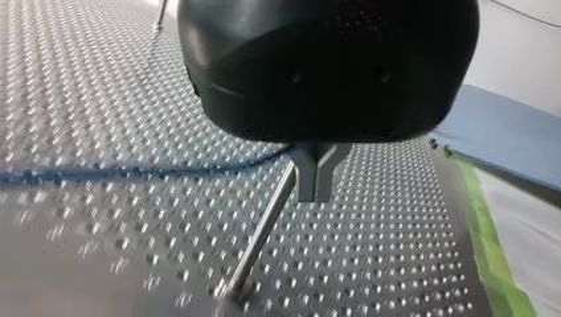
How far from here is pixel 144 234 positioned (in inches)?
9.77

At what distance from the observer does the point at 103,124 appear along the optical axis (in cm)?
34.4

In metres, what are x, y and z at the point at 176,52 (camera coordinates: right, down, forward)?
(-0.166, -0.182, 0.618)

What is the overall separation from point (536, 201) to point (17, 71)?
799 mm

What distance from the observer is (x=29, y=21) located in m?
0.484

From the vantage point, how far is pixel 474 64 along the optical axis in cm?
121.9

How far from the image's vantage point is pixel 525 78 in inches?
47.08

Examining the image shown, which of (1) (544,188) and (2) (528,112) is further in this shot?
(2) (528,112)

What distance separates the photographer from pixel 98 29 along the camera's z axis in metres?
0.561

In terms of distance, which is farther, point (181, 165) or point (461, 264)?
point (461, 264)

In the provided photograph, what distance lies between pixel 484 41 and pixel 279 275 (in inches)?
46.94

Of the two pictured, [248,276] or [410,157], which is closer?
[248,276]

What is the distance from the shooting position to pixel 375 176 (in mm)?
498

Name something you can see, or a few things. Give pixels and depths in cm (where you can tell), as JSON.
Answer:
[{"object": "thin upright post", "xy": [262, 231], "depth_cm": 21.7}, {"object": "blue cable", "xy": [132, 173]}]

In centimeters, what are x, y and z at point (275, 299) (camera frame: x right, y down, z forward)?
(-0.6, 7.8, 24.5)

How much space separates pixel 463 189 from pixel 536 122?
2.149 feet

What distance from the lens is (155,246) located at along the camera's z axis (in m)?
0.242

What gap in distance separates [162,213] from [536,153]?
89.0 cm
